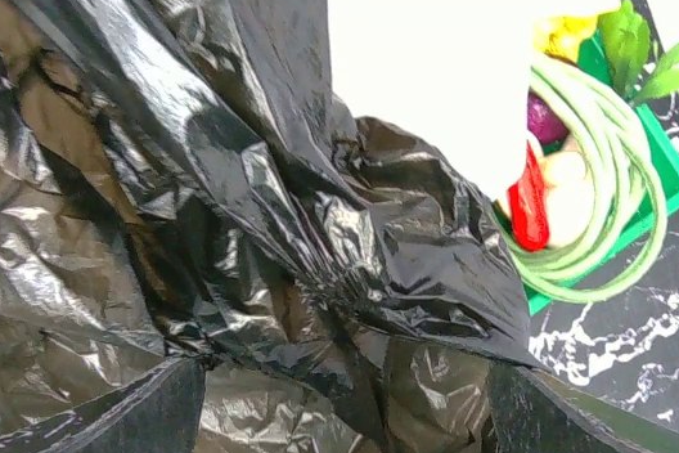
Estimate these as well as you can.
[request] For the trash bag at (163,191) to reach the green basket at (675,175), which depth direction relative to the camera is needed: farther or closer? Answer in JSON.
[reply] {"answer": "farther"}
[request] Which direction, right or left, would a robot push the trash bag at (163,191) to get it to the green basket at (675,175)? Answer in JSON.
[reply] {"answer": "right"}
